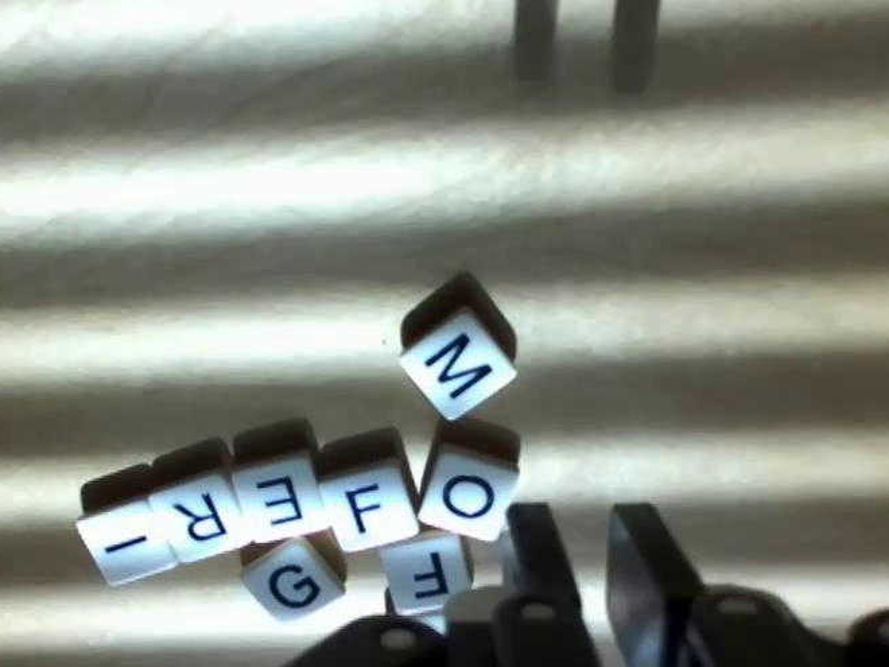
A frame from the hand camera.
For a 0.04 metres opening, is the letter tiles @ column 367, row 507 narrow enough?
yes
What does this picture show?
It shows a dark gripper close to a group of white lettered tiles on a pale surface with bands of light and shadow.
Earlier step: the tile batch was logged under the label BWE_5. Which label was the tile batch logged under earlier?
The tile batch was logged under BWE_5.
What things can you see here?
I can see white letter tiles, a pale striped-looking surface and dark gripper fingers.
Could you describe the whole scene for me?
Several white cube-like tiles with dark letters sit on a pale surface crossed by bright and dark horizontal bands. Most are clustered toward the lower left, with an M tile sitting a little above the rest. Dark gripper fingers reach in from the bottom edge, right beside the cluster.
